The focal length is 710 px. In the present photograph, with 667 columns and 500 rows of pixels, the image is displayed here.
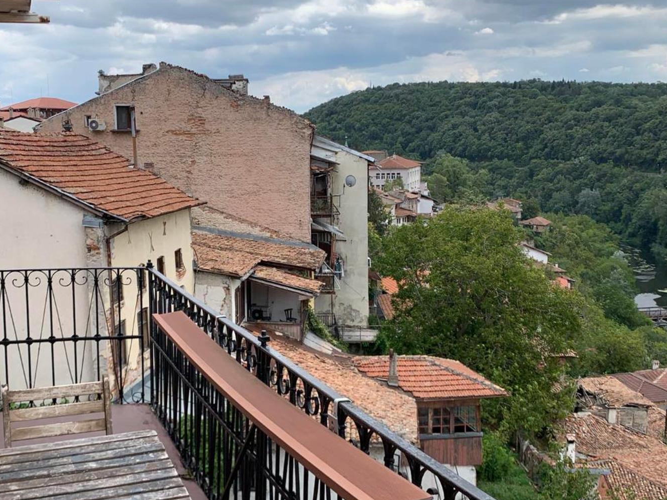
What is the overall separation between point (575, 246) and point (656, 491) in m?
52.5

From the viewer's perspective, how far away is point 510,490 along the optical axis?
2001 centimetres

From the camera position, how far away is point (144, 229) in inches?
547

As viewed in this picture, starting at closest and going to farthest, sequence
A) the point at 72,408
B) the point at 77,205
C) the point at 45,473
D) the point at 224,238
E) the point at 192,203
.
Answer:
1. the point at 45,473
2. the point at 72,408
3. the point at 77,205
4. the point at 192,203
5. the point at 224,238

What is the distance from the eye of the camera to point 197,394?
4.22 metres

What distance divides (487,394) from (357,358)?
4.17 m

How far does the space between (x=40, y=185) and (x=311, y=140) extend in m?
12.3

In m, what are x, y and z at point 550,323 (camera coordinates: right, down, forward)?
(8.34, 2.85, 28.17)

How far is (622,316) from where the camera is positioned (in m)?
58.8

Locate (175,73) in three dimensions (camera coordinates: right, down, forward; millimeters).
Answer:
(-4905, -5472, 21687)

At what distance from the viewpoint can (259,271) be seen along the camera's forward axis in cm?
1999

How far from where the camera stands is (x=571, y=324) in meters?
28.1

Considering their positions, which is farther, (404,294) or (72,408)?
(404,294)

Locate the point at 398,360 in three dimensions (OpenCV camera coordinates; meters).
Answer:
(1.90, 3.27, 21.20)

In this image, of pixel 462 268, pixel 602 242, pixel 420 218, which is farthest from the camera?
pixel 602 242

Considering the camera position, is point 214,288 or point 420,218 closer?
point 214,288

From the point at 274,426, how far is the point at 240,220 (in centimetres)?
2105

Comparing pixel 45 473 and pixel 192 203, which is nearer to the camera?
pixel 45 473

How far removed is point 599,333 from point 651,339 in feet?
36.9

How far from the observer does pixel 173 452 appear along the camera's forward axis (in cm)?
508

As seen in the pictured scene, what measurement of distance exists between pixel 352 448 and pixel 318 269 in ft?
80.6

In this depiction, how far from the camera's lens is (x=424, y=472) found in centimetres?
212

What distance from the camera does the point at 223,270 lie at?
17143mm
